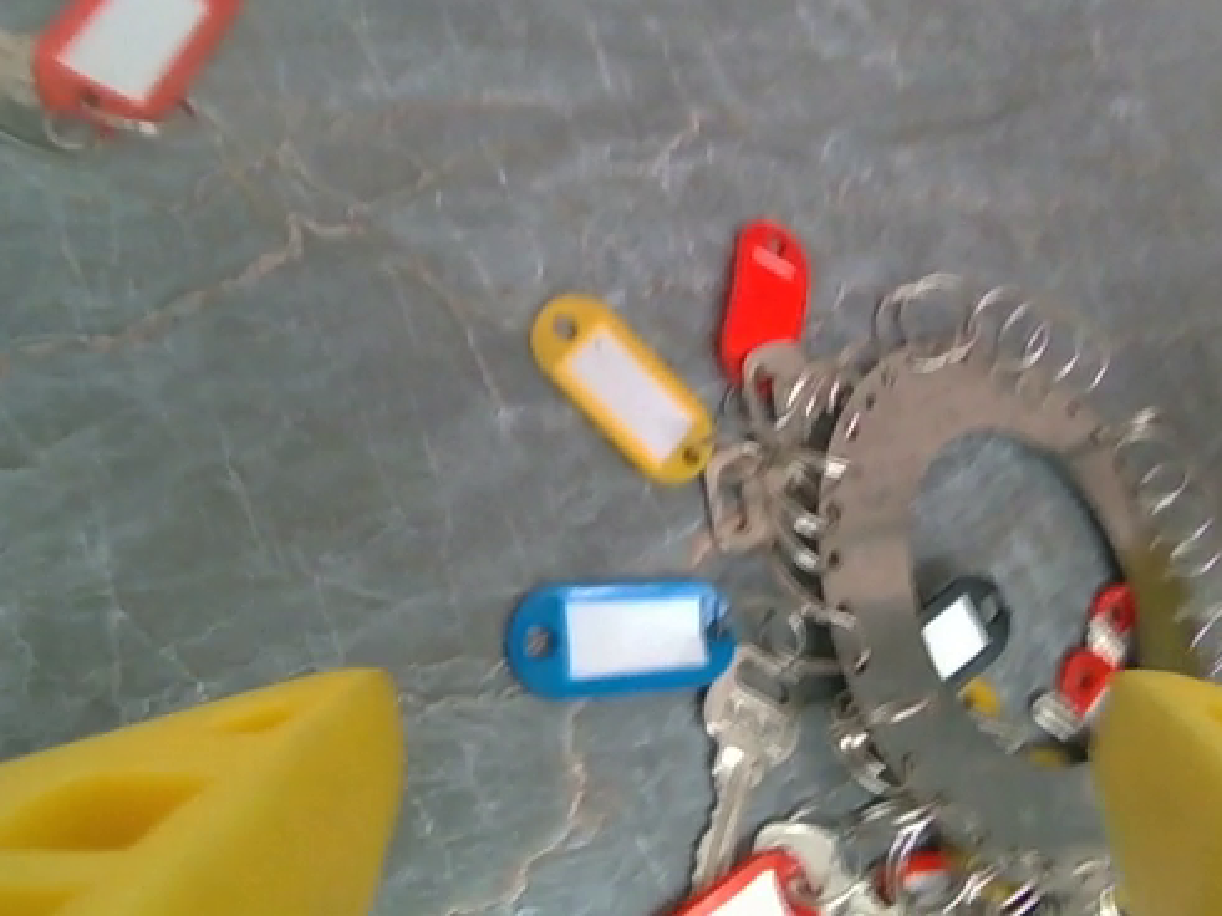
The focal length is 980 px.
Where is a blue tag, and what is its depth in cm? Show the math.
Location: (593, 638)
Opposite edges: (616, 583), (623, 693)
Apparent size = sqrt((623 - 616)^2 + (693 - 583)^2) = 110 px
Real size ≈ 2.1 cm
Depth = focal length * real size / apparent size = 980 * 2.1 / 110 = 18.7 cm
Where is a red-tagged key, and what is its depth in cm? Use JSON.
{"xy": [125, 53], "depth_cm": 17.5}
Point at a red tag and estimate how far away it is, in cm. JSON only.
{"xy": [750, 912], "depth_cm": 18.7}
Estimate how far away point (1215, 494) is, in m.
0.327
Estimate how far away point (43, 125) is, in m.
0.169
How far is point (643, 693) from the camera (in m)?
0.194
